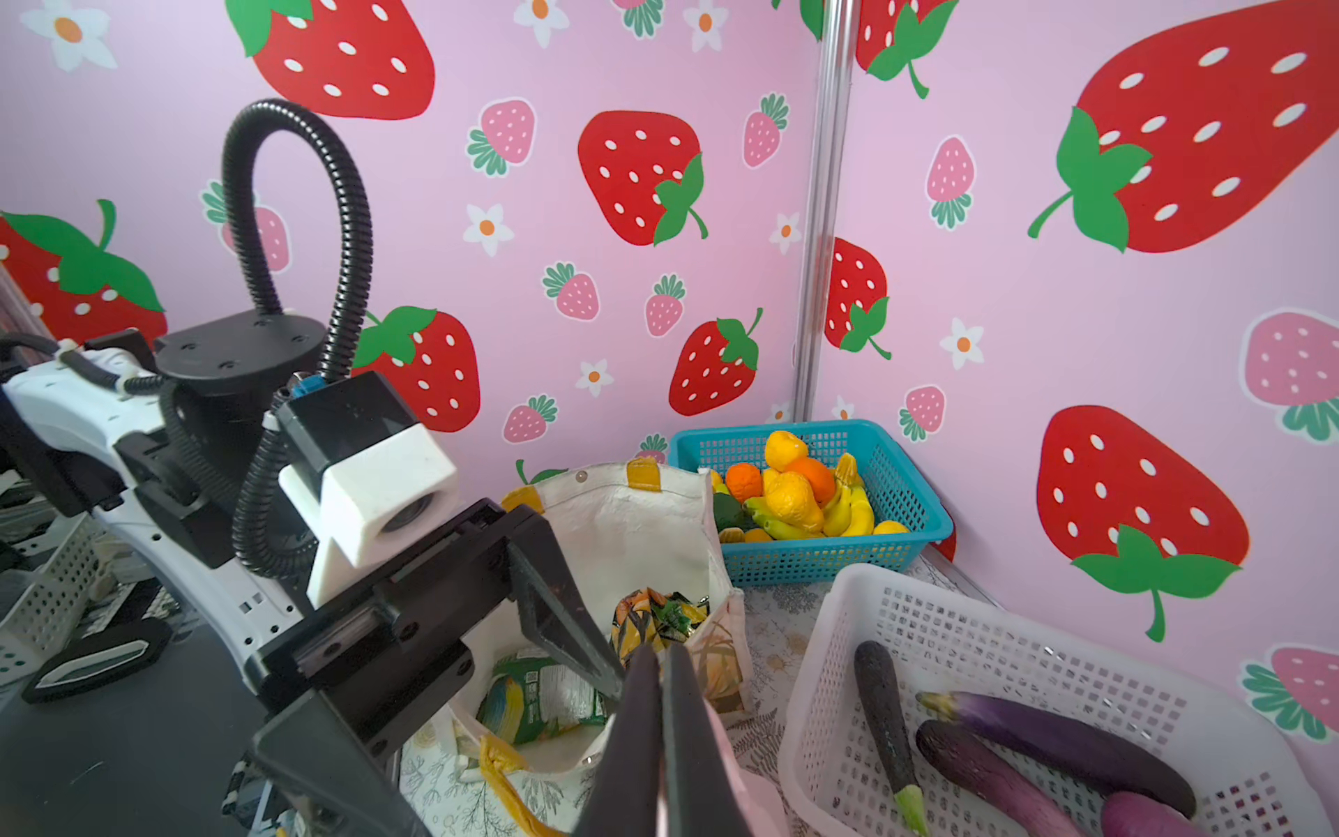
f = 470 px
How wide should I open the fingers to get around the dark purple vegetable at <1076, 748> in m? 0.045
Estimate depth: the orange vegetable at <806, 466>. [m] 0.698
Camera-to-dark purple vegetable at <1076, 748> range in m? 0.428
